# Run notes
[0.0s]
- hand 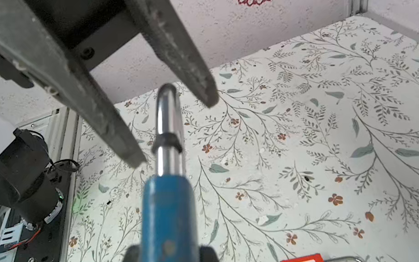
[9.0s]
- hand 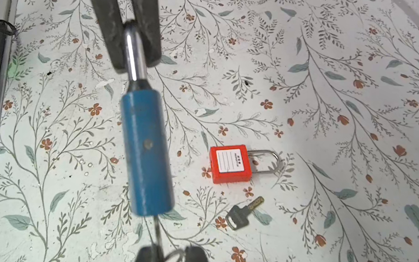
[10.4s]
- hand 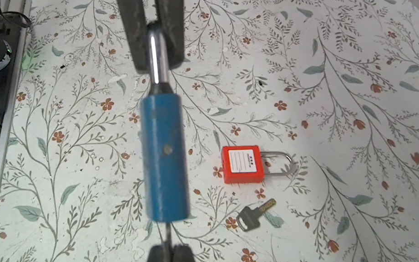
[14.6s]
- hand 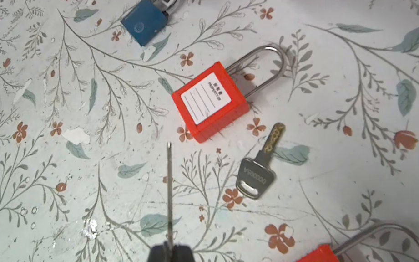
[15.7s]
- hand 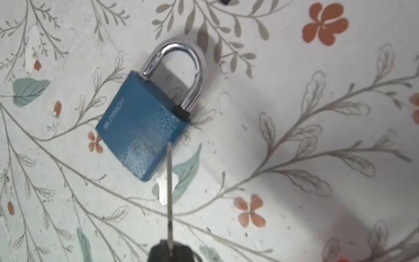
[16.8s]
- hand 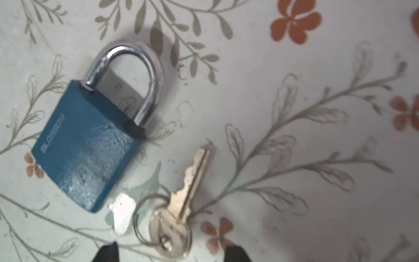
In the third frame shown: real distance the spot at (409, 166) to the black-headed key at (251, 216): 217 millimetres
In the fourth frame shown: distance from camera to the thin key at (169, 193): 227 millimetres
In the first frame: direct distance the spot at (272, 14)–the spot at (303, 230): 524 millimetres
